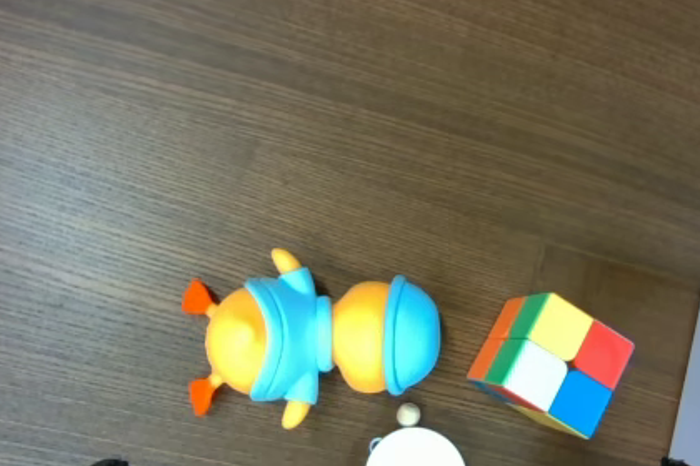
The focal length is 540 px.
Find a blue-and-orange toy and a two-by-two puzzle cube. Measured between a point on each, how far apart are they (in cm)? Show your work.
Blue-and-orange toy: pixel (282, 333), depth ~ 22.2 cm
Two-by-two puzzle cube: pixel (552, 360), depth ~ 24.2 cm
Gap across the image ~ 11.7 cm
Depth gap = 24.2 - 22.2 = 2.0 cm
Straight-line distance = sqrt(gap across the image**2 + depth gap**2) = sqrt(11.7**2 + 2.0**2) = 11.9 cm
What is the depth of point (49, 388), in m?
0.247
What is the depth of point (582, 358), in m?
0.245
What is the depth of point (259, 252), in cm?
27.0
